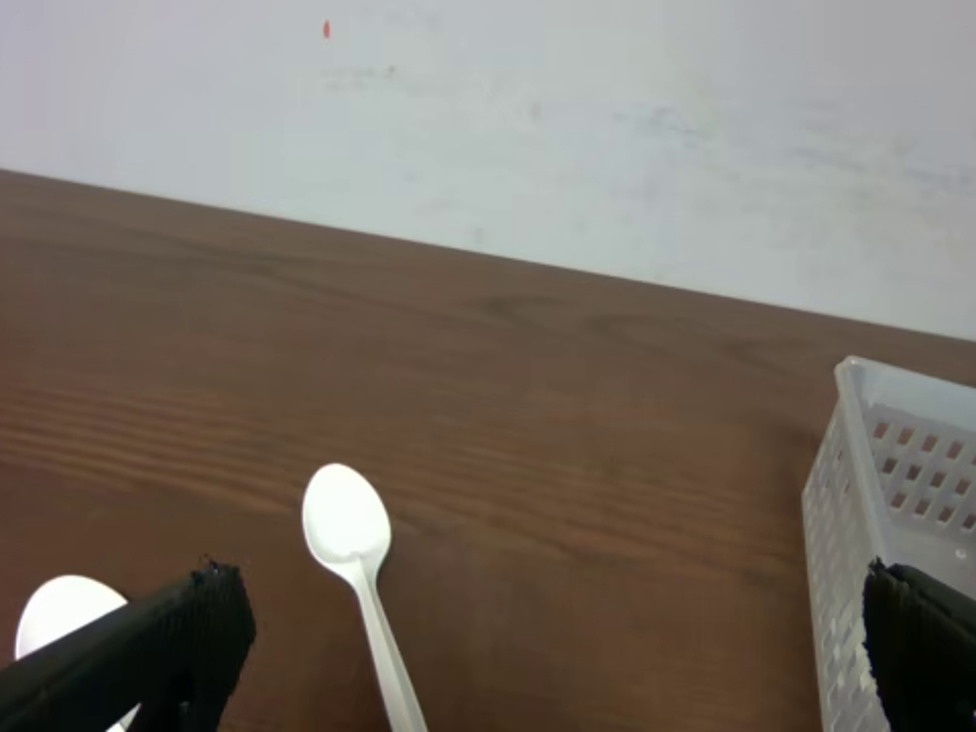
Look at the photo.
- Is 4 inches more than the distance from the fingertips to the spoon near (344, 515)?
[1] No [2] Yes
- [1]
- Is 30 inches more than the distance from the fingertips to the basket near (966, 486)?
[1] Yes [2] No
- [1]
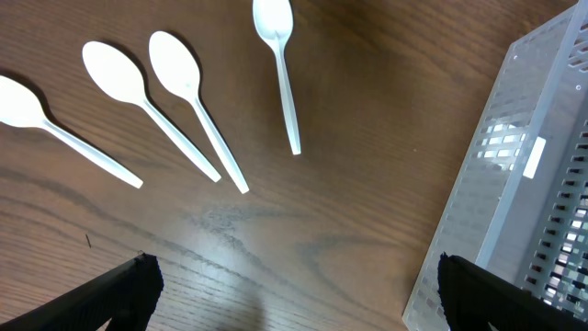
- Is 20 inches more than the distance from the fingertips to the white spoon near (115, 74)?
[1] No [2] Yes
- [2]
